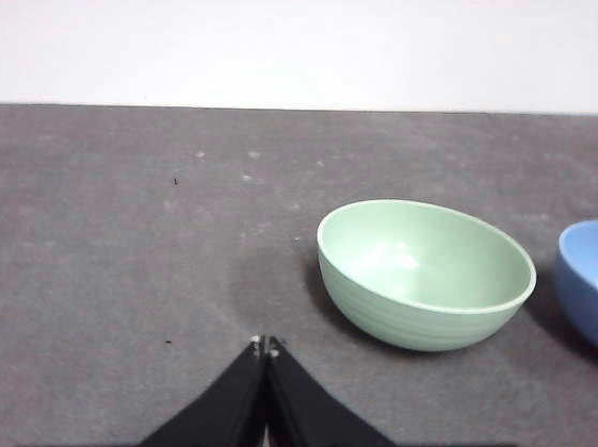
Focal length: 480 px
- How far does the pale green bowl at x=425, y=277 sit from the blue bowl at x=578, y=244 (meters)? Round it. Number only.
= 0.11
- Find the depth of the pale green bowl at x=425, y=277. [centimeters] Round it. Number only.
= 36
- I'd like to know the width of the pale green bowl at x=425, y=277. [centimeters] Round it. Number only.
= 12
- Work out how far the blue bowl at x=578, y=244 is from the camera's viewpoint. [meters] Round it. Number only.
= 0.36
